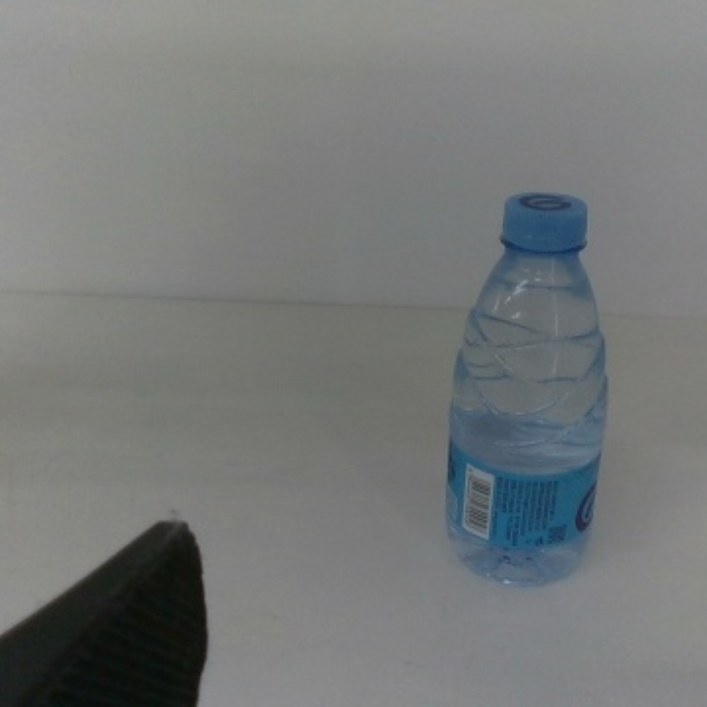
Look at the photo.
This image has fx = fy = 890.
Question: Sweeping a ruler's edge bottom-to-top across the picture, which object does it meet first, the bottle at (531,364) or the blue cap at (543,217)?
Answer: The bottle.

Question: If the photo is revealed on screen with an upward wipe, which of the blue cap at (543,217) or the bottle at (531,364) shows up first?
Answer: The bottle.

